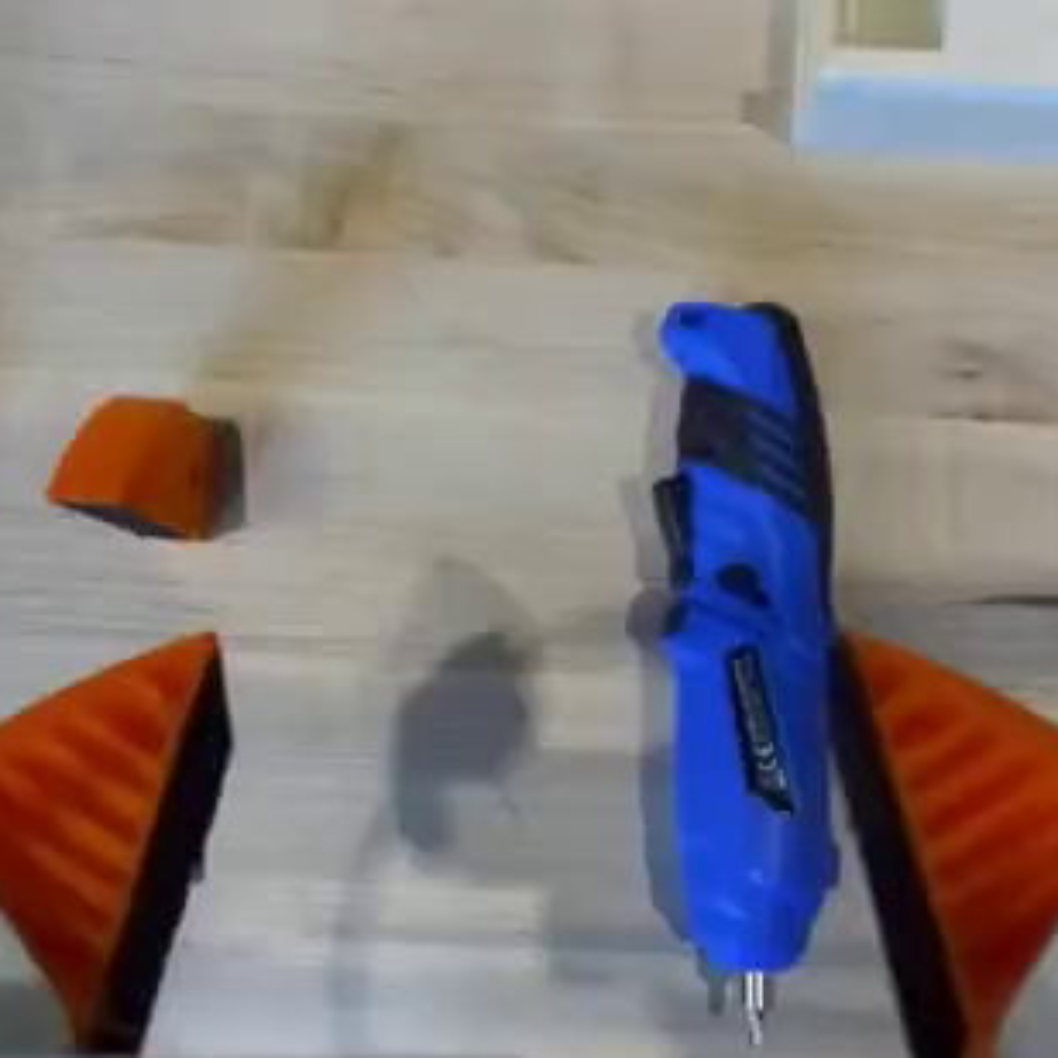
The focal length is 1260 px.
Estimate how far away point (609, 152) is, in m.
0.424
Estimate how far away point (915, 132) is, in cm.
40.5
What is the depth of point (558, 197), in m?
0.423
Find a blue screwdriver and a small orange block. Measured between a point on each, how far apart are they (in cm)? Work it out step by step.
Blue screwdriver: at (743, 499), depth ~ 37.8 cm
Small orange block: at (149, 462), depth ~ 35.5 cm
Offset in the image plane ~ 17.2 cm
Depth offset = 37.8 - 35.5 = 2.3 cm
Total distance = sqrt(offset in the image plane**2 + depth offset**2) = sqrt(17.2**2 + 2.3**2) = 17.4 cm
